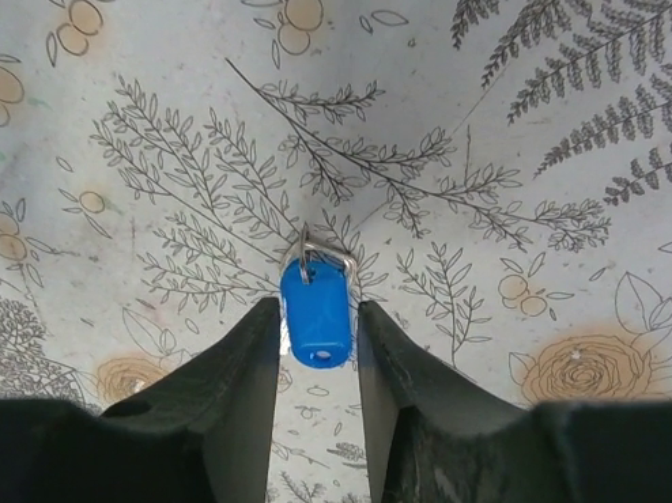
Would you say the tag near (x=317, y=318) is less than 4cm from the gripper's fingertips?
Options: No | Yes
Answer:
Yes
